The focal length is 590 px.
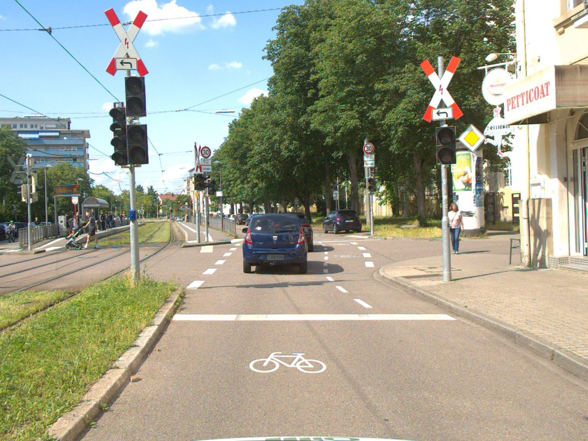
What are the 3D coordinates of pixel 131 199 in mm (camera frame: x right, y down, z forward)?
(-3194, -401, 11599)

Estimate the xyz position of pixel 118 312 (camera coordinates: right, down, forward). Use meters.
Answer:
(-2.50, 1.24, 8.39)

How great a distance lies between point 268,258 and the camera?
1511 centimetres

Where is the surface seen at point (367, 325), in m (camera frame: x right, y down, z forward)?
(1.01, 1.36, 8.16)

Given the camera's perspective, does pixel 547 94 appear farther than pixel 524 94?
No

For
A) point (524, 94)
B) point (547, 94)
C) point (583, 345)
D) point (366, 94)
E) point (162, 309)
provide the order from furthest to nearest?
point (366, 94), point (524, 94), point (547, 94), point (162, 309), point (583, 345)

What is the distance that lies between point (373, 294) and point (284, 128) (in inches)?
1222

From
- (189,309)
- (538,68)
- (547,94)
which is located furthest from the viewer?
(538,68)

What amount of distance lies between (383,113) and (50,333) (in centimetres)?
2846

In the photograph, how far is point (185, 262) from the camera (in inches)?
724

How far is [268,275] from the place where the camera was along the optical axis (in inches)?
582

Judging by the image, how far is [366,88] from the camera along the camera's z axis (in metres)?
32.7

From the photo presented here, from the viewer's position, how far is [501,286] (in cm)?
1091

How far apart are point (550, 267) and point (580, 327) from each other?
6.03 metres

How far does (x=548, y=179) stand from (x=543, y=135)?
96 centimetres

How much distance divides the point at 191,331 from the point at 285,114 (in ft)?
119

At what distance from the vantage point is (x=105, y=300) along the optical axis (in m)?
9.70

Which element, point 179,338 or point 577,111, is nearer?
point 179,338

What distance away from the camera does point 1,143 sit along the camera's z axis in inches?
2673

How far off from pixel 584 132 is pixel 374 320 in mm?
8234

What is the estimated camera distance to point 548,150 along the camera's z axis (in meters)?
13.4

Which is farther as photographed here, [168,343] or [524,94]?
[524,94]

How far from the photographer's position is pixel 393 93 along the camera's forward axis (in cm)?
3331
